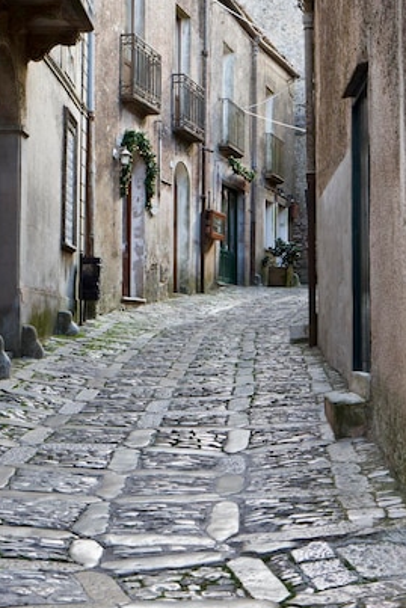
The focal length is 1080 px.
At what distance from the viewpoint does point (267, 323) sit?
15.2 metres

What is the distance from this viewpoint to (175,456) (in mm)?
6695

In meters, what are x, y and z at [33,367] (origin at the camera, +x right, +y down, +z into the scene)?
(-1.64, 0.62, 10.43)

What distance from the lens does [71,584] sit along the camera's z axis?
163 inches

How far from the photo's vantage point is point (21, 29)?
36.0 feet

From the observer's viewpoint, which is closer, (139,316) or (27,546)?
(27,546)

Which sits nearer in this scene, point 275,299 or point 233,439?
point 233,439

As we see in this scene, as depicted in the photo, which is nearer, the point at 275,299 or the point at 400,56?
the point at 400,56

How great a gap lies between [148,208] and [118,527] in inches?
552

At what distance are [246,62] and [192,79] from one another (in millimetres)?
4715

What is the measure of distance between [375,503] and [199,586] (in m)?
1.31

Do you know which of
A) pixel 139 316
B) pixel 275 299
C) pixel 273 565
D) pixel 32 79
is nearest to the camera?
pixel 273 565

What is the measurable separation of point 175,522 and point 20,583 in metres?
1.18

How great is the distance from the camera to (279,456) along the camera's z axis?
6501mm

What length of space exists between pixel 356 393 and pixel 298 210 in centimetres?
2331

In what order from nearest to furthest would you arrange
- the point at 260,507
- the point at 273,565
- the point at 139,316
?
1. the point at 273,565
2. the point at 260,507
3. the point at 139,316

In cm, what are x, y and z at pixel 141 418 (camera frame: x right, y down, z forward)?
(-46, 85, 797)

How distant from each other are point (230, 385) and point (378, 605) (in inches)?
219

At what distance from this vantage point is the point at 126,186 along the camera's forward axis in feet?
57.1

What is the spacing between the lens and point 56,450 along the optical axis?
272 inches

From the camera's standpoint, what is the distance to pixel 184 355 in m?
11.6

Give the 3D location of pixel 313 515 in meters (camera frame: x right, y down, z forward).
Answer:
(0.52, 1.00, 5.11)

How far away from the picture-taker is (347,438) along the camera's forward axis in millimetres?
6670
